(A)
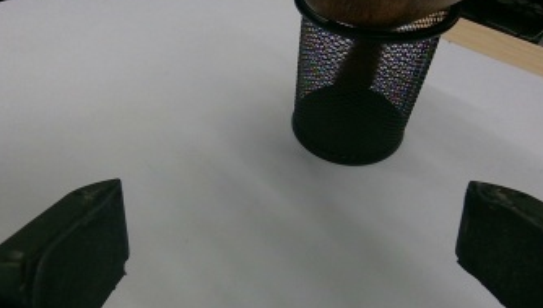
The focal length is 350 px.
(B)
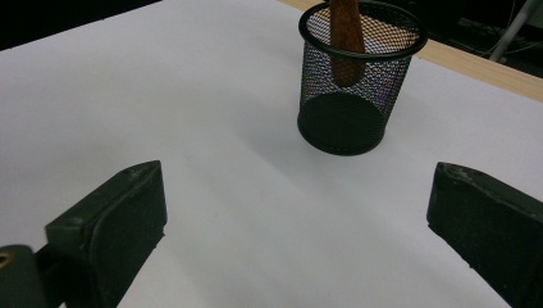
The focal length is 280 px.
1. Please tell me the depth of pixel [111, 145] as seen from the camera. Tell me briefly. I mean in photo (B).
0.26 meters from the camera.
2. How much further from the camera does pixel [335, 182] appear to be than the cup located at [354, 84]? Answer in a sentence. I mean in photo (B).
Pixel [335, 182] is farther by 0.03 meters.
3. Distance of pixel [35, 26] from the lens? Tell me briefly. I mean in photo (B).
Looks like 0.56 meters.
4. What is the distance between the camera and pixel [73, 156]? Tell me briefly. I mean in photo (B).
Maybe 0.25 meters.
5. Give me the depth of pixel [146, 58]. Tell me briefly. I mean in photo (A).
0.33 meters or so.
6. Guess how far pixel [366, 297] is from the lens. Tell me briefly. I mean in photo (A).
0.18 meters from the camera.
